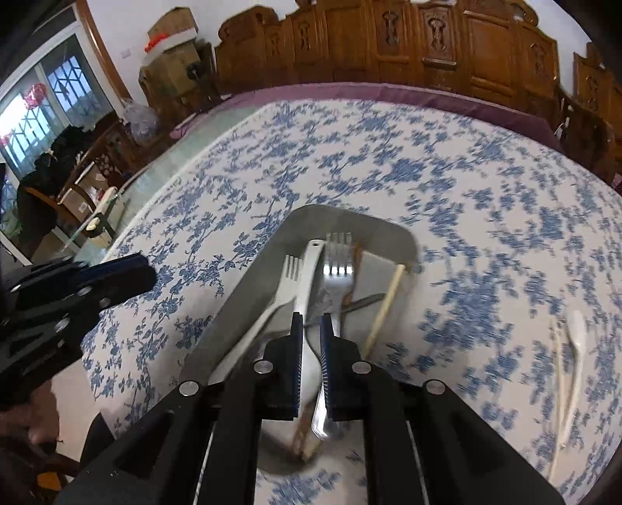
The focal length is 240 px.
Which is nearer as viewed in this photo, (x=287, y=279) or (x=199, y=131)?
(x=287, y=279)

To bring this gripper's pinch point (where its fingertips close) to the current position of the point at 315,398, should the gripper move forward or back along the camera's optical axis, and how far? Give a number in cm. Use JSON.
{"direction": "forward", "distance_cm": 3.0}

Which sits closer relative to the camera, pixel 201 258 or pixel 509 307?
pixel 509 307

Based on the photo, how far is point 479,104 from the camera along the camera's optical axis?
0.608m

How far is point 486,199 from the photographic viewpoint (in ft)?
0.787

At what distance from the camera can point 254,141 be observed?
1.524 ft

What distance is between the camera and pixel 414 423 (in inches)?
2.39

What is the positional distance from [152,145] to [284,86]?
3.336 feet

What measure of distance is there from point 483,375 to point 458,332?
47mm

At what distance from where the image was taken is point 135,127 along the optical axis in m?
1.170

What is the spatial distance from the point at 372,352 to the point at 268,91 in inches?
59.48

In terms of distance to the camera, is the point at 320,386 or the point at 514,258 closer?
the point at 320,386

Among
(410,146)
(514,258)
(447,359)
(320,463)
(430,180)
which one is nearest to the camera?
(320,463)

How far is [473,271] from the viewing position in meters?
0.197

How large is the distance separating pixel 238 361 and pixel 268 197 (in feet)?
0.731

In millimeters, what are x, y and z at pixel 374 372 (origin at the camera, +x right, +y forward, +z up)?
(23, 77, -39)

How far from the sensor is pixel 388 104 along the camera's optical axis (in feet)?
1.460

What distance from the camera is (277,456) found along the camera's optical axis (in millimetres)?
149

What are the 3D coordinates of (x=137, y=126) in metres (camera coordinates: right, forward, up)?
(-1.242, 1.175, 0.981)

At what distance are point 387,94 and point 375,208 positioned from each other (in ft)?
2.639

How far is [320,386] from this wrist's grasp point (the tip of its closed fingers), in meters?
0.066

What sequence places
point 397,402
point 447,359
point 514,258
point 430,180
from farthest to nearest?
1. point 430,180
2. point 514,258
3. point 447,359
4. point 397,402

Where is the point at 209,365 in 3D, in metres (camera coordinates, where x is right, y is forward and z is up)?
(-0.084, 0.175, -0.086)

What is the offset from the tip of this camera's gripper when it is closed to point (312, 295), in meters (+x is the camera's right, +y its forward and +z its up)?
(0.002, 0.078, 0.008)

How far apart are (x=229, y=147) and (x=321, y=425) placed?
543 mm

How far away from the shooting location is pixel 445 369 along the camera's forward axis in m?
0.159

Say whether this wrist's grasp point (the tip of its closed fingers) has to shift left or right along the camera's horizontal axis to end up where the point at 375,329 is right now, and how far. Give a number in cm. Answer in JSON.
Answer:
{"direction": "right", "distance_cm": 5.4}
